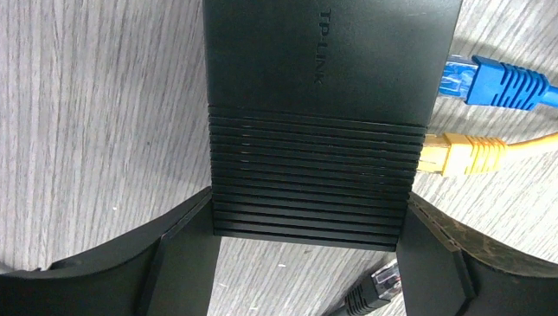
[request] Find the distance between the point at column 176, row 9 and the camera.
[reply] roughly 123 mm
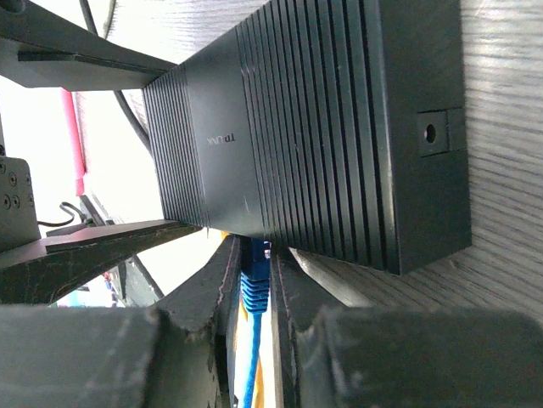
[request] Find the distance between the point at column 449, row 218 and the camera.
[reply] roughly 86 mm
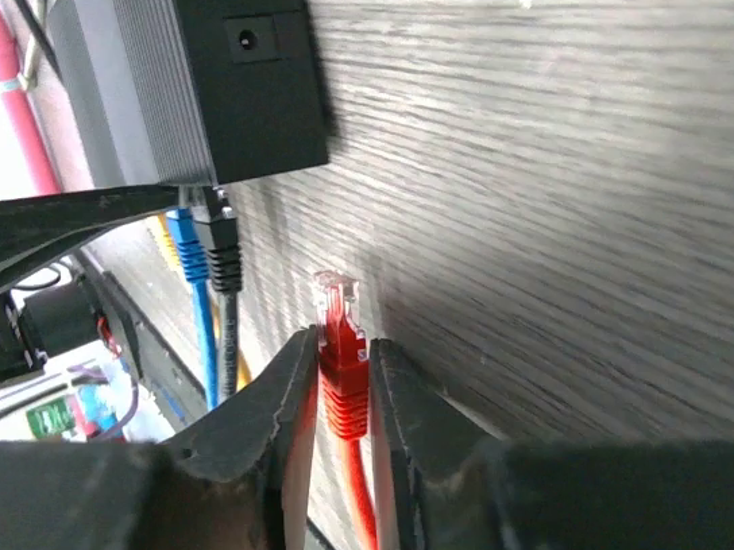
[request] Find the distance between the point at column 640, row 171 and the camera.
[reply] roughly 79 mm
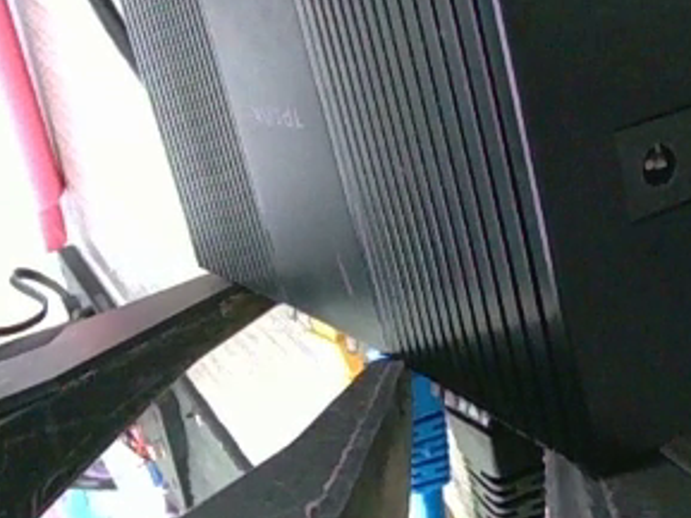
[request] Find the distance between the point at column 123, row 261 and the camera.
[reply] roughly 501 mm
